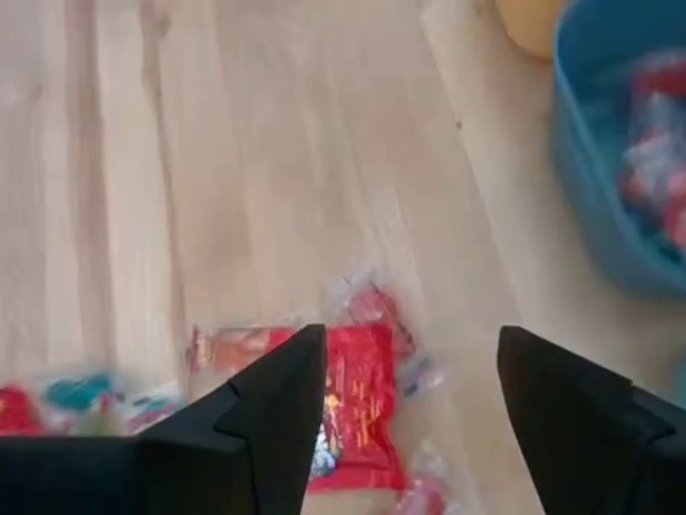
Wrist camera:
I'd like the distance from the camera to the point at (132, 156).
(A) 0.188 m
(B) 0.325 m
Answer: B
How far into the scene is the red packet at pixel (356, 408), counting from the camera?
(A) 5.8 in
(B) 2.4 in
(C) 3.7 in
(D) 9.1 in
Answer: D
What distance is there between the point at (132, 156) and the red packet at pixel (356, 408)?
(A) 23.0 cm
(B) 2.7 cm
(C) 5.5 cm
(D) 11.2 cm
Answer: A
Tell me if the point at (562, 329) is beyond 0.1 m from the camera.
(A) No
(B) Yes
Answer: B
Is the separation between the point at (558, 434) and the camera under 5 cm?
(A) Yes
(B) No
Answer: B
